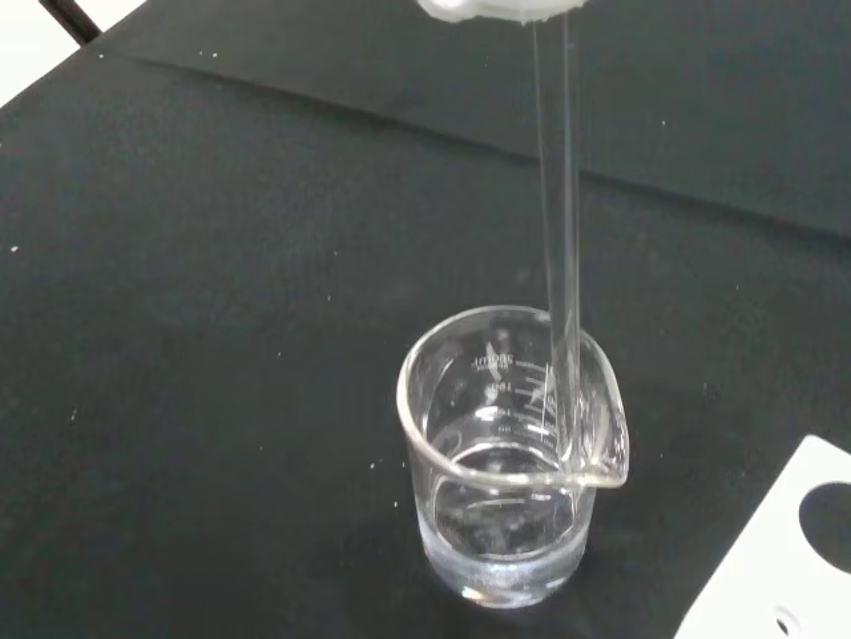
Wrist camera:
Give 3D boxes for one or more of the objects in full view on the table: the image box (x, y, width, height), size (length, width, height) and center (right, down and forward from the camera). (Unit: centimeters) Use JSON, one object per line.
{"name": "clear glass beaker", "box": [396, 306, 233, 302], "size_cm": [6.5, 6.5, 9.6], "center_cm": [2.8, 5.2, 28.3]}

